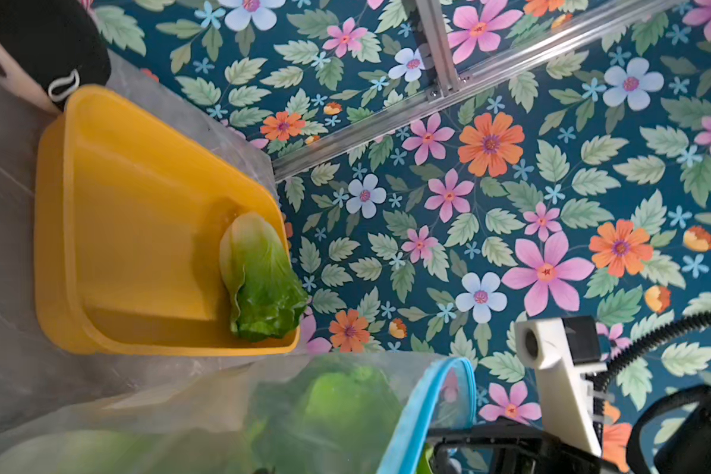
Prompt: Can I get the width of the cabbage @ (267, 293) in inches? Just the number.
Response: 3.7

Prompt: real length of the cabbage @ (267, 293) in inches? Just the number.
Response: 6.8

Prompt: Along the viewing direction, how far away is the cabbage @ (267, 293) in inches? Just the number.
Response: 20.7

